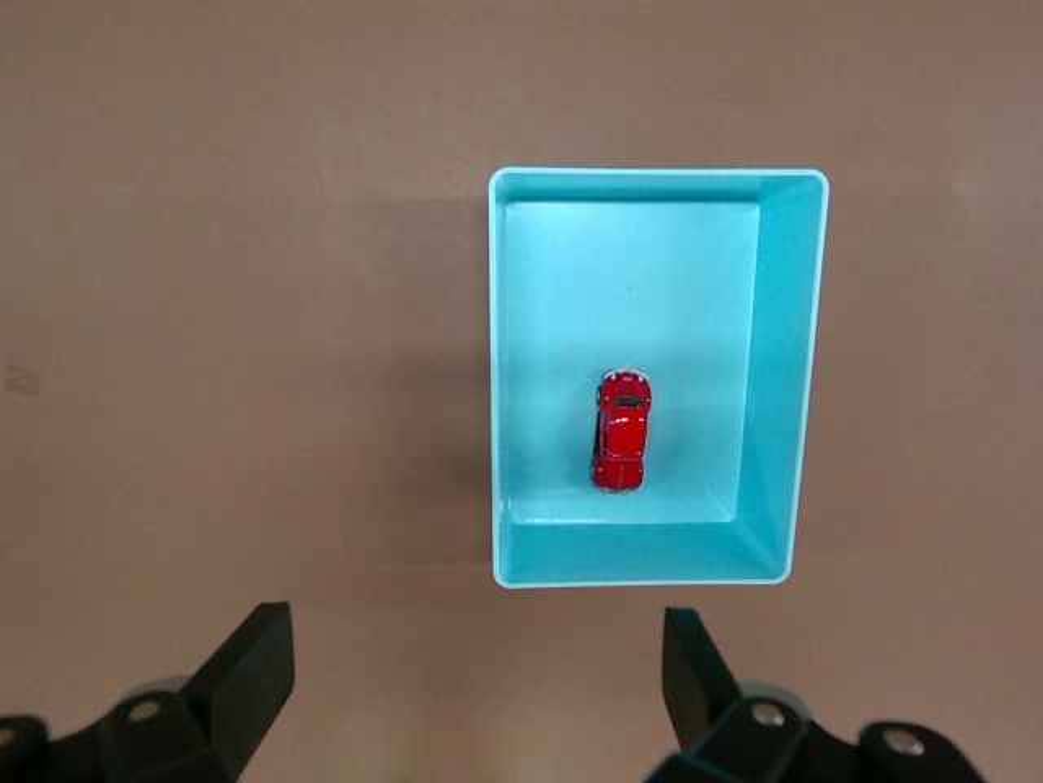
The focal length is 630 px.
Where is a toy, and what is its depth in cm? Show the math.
Pixel: (624, 392)
Opposite edges: (617, 490), (626, 370)
Size in the image = √((626 − 617)² + (490 − 370)²) = 120 px
Real size ≈ 10.7 cm
Depth = focal length × real size ÷ size in the image = 630 × 10.7 ÷ 120 = 56.2 cm
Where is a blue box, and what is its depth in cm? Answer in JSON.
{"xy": [675, 276], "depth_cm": 55.3}
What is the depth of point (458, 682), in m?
0.635
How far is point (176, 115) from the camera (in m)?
0.516
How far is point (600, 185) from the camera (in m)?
0.483
